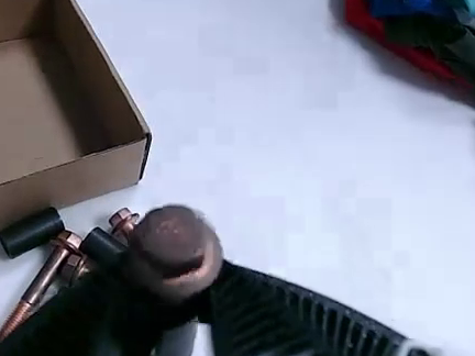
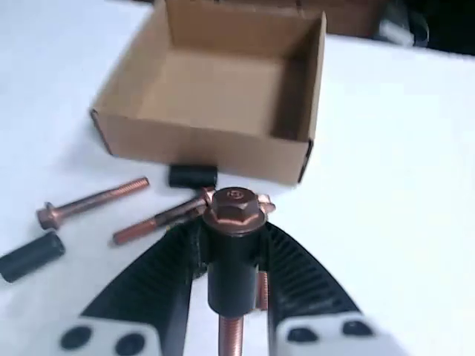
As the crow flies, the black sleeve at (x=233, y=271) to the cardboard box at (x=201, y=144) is 13.0 cm.
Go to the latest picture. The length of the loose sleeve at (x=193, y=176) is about 3.5 cm.
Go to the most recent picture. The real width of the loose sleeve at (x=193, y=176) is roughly 1.8 cm.
